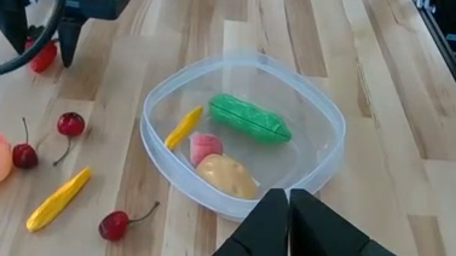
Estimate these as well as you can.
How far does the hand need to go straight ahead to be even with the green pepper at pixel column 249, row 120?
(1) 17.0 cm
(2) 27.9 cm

2

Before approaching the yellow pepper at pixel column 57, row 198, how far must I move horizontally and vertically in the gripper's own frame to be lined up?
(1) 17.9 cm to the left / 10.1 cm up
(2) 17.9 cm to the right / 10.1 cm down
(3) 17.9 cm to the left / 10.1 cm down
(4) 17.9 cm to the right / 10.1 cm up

3

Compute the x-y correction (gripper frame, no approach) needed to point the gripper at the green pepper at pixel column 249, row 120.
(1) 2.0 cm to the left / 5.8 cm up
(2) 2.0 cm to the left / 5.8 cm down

2

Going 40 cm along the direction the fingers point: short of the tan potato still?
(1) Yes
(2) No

2

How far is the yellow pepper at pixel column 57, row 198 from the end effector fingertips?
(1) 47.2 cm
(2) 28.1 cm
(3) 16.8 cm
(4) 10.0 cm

2

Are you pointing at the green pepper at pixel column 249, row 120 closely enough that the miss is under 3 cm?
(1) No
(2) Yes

1

